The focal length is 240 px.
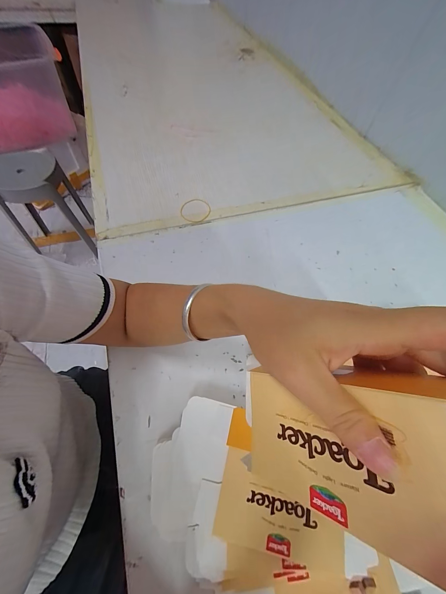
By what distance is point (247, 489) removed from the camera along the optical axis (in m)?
0.234

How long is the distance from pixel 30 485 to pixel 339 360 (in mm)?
253

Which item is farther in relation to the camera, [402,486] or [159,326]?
[159,326]

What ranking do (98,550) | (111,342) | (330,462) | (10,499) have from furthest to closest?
(98,550) > (111,342) > (10,499) > (330,462)

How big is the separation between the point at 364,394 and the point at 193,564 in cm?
23.9

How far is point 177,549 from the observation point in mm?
235

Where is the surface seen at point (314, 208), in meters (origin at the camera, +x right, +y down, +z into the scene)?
(0.190, -0.185, 0.500)

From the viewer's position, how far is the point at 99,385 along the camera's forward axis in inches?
17.40

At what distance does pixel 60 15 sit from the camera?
130.3 cm

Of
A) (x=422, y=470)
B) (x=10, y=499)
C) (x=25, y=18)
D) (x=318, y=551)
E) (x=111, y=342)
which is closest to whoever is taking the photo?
(x=422, y=470)

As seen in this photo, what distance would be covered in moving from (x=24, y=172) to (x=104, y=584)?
1.336 metres

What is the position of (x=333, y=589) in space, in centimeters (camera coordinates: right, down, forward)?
(10.4, 27.7, 22.7)

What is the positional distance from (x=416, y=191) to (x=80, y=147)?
1779 mm

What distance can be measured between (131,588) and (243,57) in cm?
138.2

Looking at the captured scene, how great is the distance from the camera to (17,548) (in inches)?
7.20

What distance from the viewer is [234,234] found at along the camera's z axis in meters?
0.446

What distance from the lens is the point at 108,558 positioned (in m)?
0.333

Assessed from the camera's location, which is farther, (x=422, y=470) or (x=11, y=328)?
(x=11, y=328)

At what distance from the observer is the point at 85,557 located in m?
0.320

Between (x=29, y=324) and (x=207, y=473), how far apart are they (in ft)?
0.711

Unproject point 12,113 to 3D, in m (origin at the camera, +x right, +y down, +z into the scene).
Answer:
(-1.067, -0.934, 1.218)

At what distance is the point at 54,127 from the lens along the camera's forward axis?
1.356 m

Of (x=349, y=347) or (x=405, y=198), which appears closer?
(x=349, y=347)
